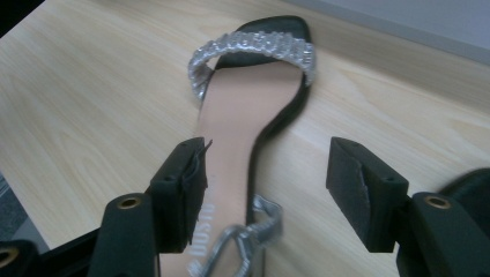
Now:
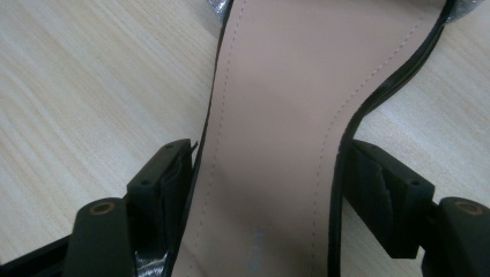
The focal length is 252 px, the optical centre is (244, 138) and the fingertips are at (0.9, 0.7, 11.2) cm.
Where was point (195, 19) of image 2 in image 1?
[190, 104]
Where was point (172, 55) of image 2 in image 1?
[179, 124]
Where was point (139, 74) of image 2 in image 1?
[161, 135]
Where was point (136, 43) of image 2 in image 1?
[161, 120]
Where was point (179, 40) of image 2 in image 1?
[183, 116]
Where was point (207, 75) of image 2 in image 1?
[196, 128]
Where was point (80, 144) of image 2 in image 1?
[125, 177]
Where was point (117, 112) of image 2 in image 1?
[148, 156]
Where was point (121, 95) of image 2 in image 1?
[151, 147]
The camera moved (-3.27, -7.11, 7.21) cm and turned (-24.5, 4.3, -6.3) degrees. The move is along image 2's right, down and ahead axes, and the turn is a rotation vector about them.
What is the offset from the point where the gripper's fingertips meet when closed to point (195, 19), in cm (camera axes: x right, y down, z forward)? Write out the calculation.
In image 1: (190, 104)
Lens distortion: small
With the camera's turn undone = (190, 104) rotated by (24.5, -4.3, 6.3) degrees = (170, -31)
Shift in y = -31 - 19 = -50 px
Pixels from centre = -31 - 138 = -169 px
Depth = (focal length × move down - pixels from centre × move ahead) / shift = (252 × (-7.11) - (-169) × 7.21) / (-50) = (-1791.72 - (-1218.49)) / (-50) = -573.23 / (-50) = 11.5 cm
Right of the camera = (x - centre x) × depth / focal length = (195 - 244) × 11.5 / 252 = -2.2 cm
Down from the camera = (y - centre y) × depth / focal length = (19 - 138) × 11.5 / 252 = -5.4 cm
Offset = (right, down, depth) - fingertips = (-2.2, -5.4, 11.5) - (0.9, 0.7, 11.2) = (-3.1, -6.1, 0.3) cm
Between the fingers? no
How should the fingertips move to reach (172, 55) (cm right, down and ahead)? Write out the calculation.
In image 1: (179, 124)
Lens distortion: small
With the camera's turn undone = (179, 124) rotated by (24.5, -4.3, 6.3) degrees = (157, -6)
Shift in y = -6 - 55 = -61 px
Pixels from centre = -6 - 138 = -144 px
Depth = (focal length × move down - pixels from centre × move ahead) / shift = (252 × (-7.11) - (-144) × 7.21) / (-61) = (-1791.72 - (-1038.24)) / (-61) = -753.48 / (-61) = 12.4 cm
Right of the camera = (x - centre x) × depth / focal length = (172 - 244) × 12.4 / 252 = -3.5 cm
Down from the camera = (y - centre y) × depth / focal length = (55 - 138) × 12.4 / 252 = -4.1 cm
Offset = (right, down, depth) - fingertips = (-3.5, -4.1, 12.4) - (0.9, 0.7, 11.2) = (-4.4, -4.8, 1.2) cm
Between the fingers? no
